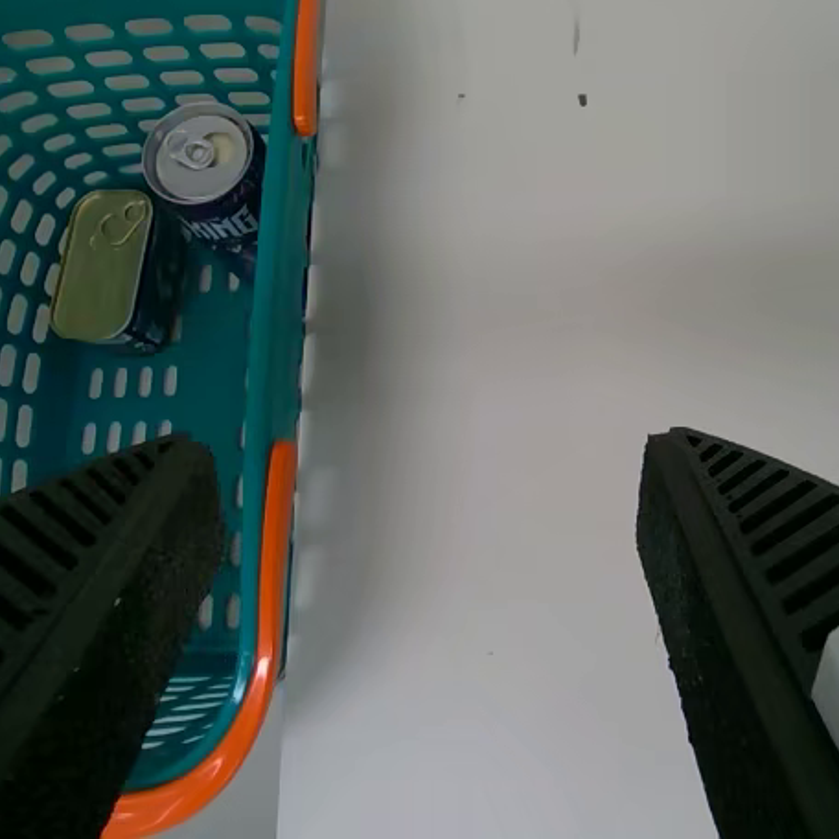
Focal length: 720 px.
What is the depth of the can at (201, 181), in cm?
34.5
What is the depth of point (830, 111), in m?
0.33
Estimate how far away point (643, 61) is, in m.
0.34
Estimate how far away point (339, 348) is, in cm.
32.0
